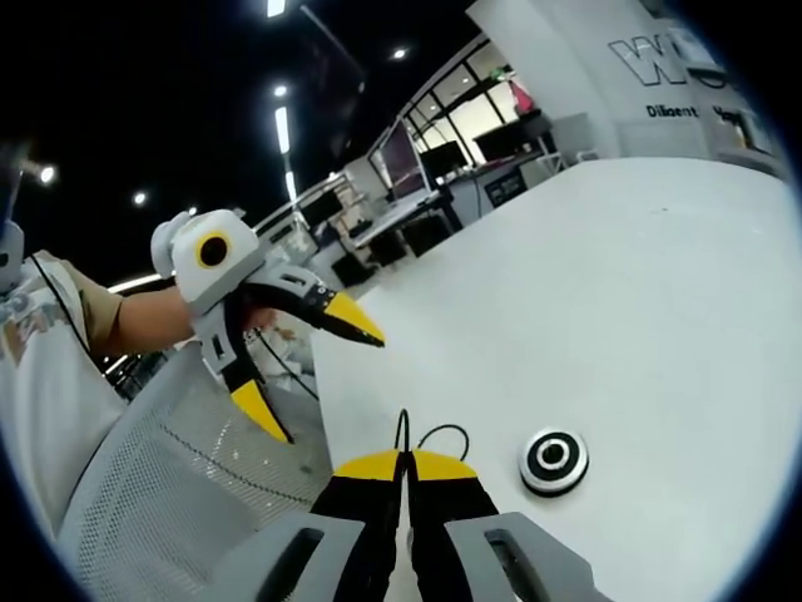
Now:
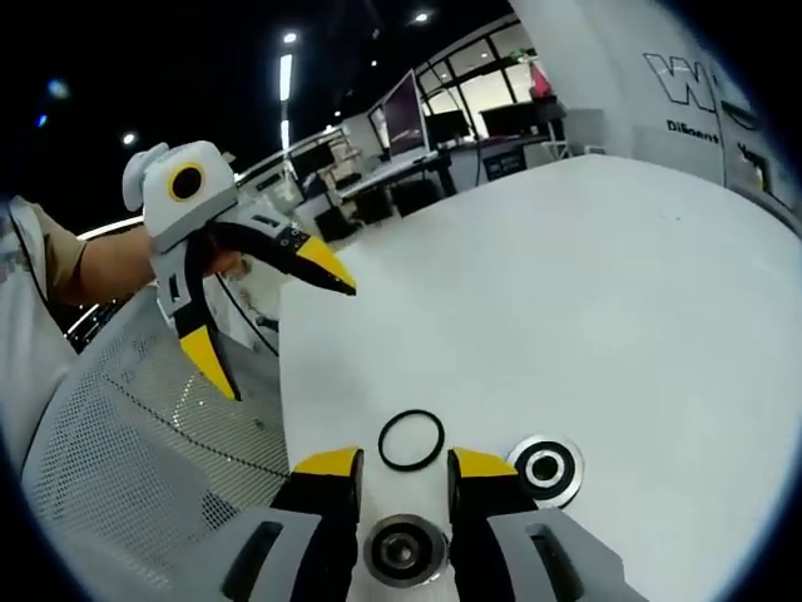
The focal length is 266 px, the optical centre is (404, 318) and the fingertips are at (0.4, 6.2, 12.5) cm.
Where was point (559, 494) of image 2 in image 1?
[567, 475]
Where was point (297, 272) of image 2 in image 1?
[329, 328]
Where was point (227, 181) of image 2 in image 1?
[252, 245]
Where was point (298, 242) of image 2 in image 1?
[326, 300]
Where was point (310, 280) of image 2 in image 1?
[341, 334]
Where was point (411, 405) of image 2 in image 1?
[440, 422]
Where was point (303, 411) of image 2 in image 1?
[348, 445]
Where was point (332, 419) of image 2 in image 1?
[374, 443]
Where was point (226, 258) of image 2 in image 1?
[260, 314]
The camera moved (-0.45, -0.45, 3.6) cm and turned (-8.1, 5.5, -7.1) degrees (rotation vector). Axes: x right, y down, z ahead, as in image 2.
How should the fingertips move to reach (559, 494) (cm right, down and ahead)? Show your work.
Same point in image 1: (567, 475)
Lens distortion: too large to triangulate
Depth ≈ 8.6 cm
Right of the camera ≈ 7.1 cm
Down from the camera ≈ 8.1 cm
From the fingertips = (right, down, depth) - fingertips = (7.1, 8.1, 8.6) - (0.4, 6.2, 12.5) = (6.7, 1.9, -3.9) cm
Between the fingers? no
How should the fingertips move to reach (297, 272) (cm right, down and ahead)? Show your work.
Same point in image 1: (329, 328)
Lens distortion: small
Without the rotation = (329, 328) rotated by (8.1, -5.5, 7.1) degrees = (302, 279)
Shift in y = 279 - 272 = 7 px, too small to triangulate
Depth ≈ 17.2 cm
Right of the camera ≈ -7.4 cm
Down from the camera ≈ -3.2 cm
From the fingertips = (right, down, depth) - fingertips = (-7.4, -3.2, 17.2) - (0.4, 6.2, 12.5) = (-7.8, -9.4, 4.7) cm
Between the fingers? no
